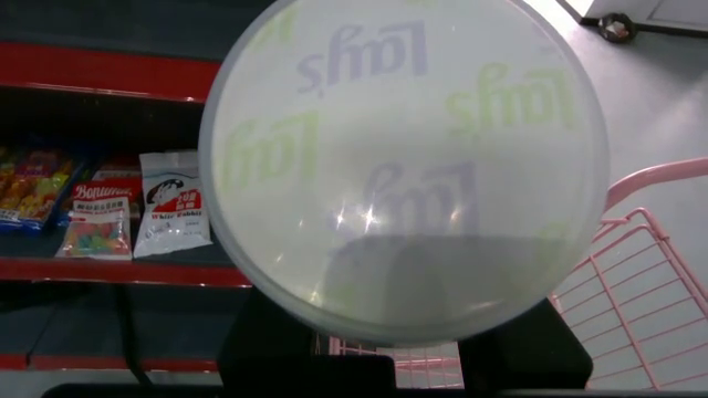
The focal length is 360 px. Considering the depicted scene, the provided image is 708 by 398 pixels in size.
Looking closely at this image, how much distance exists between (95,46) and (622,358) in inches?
62.59

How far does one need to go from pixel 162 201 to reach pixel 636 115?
275.9 cm

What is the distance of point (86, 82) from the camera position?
35.4 centimetres

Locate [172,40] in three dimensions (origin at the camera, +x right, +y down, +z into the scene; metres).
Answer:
(-0.178, -0.166, 0.365)

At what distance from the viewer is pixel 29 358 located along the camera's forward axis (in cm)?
92.7

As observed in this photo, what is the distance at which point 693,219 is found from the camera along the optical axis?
1.745m

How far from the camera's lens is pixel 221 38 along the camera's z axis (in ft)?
1.245

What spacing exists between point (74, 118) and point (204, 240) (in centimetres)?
40.6

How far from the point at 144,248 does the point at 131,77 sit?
405mm

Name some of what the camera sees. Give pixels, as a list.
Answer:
- lidded can [404, 166]

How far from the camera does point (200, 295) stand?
3.364 feet

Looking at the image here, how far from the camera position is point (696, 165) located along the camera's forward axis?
47.9 centimetres

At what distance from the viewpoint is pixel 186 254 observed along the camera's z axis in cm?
66.9

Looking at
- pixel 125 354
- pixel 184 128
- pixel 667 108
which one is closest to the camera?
pixel 184 128

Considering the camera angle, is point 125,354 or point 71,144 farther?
point 125,354

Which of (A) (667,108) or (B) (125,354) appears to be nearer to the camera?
(B) (125,354)

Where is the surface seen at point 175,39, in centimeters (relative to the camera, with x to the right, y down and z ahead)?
(-17.6, -16.8, 36.8)

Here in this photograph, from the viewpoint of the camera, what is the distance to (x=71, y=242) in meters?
0.656
